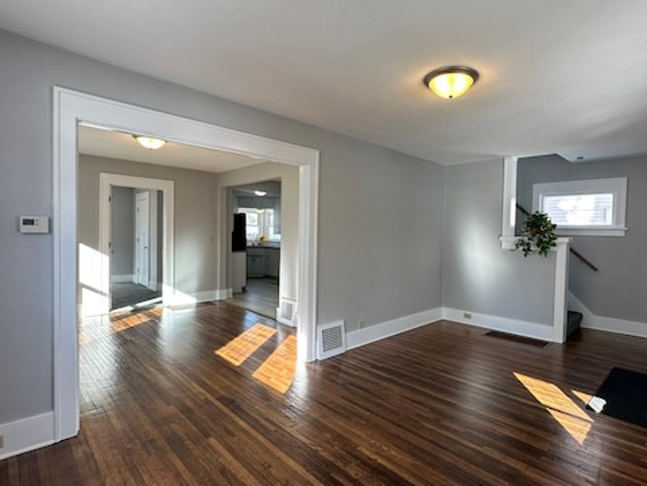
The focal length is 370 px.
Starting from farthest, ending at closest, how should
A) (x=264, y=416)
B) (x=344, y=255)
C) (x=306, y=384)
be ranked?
(x=344, y=255) → (x=306, y=384) → (x=264, y=416)

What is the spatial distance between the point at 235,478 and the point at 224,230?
565 cm

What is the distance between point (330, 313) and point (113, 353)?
7.71 feet

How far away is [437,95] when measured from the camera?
2701 mm

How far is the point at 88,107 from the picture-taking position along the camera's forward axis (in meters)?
2.58

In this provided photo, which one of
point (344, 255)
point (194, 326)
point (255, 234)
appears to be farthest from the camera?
point (255, 234)

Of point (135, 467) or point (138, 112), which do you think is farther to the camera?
point (138, 112)

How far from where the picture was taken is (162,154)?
5807mm

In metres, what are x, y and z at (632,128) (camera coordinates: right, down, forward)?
(3.03, -1.11, 3.28)

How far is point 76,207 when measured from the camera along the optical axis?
256 cm

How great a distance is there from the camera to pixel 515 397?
9.62 feet

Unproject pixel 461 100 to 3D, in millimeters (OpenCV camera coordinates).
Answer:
(1136, -1159, 2888)

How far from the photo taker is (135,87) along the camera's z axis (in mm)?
2773

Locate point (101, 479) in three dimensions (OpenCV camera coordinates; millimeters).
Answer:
(-1189, 1288, 2148)

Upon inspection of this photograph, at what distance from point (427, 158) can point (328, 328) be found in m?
2.84

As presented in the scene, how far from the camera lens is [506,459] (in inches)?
84.0

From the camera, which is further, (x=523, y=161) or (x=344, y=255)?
(x=523, y=161)

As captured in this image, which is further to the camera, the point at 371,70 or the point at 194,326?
the point at 194,326

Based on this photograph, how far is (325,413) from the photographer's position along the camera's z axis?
9.13ft

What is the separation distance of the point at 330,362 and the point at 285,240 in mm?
2334

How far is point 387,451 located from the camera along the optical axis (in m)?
2.28

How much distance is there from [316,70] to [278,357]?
113 inches

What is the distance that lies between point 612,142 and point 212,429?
4805mm
